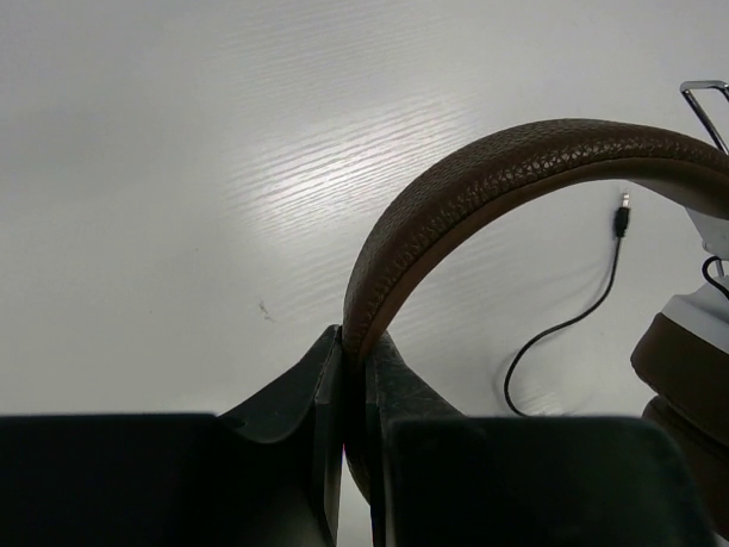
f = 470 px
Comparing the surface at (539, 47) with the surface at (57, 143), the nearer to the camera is the surface at (57, 143).
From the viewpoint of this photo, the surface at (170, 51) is 27.0 centimetres away.
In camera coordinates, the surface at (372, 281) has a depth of 11.3 centimetres.
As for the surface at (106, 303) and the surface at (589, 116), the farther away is the surface at (589, 116).
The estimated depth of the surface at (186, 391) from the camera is 24.7 centimetres.
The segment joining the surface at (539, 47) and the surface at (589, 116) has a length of 5.8 centimetres.
